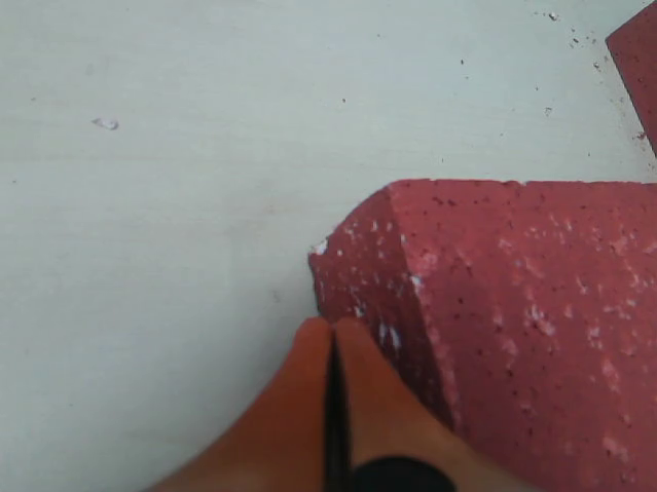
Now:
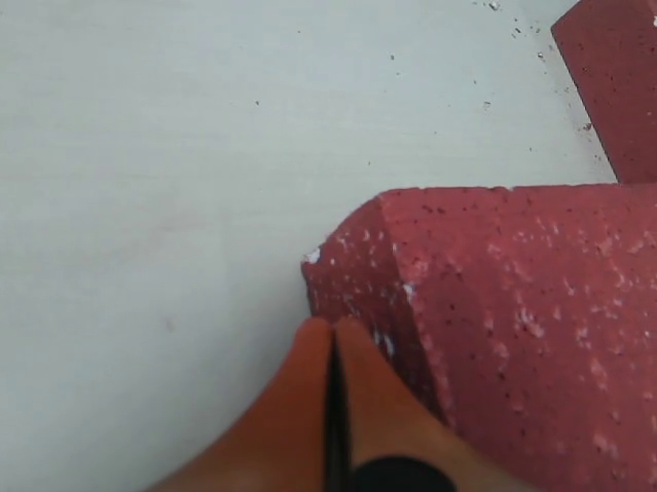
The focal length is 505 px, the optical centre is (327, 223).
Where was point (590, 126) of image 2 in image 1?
[644, 136]
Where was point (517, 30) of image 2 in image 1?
[575, 40]
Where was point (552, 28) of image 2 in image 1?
[607, 39]
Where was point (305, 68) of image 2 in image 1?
[381, 69]
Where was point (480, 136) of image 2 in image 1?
[540, 140]
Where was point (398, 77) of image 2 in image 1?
[464, 81]
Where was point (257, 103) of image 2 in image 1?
[339, 100]
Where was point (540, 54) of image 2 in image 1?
[596, 65]
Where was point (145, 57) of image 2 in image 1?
[243, 54]
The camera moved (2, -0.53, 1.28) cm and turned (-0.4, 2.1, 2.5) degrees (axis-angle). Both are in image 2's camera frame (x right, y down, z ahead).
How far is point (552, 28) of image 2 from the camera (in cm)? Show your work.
Same point in image 1: (607, 39)
Lens distortion: small
Without the rotation = (607, 39) rotated by (0.4, -2.1, -2.5) degrees = (576, 27)
Shift in x = 576 - 552 = 24 px
Pixels from centre = 576 - 327 = 249 px
Depth = (focal length · move right - pixels from centre · move ahead) / shift = (505 · 2 - 249 · 1.28) / 24 = (1010 - 318.72) / 24 = 691.28 / 24 = 28.8 cm
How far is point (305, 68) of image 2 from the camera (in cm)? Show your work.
Same point in image 1: (381, 69)
Lens distortion: small
Without the rotation = (381, 69) rotated by (0.4, -2.1, -2.5) degrees = (356, 64)
Shift in x = 356 - 305 = 51 px
Pixels from centre = 356 - 327 = 29 px
Depth = (focal length · move right - pixels from centre · move ahead) / shift = (505 · 2 - 29 · 1.28) / 51 = (1010 - 37.12) / 51 = 972.88 / 51 = 19.1 cm
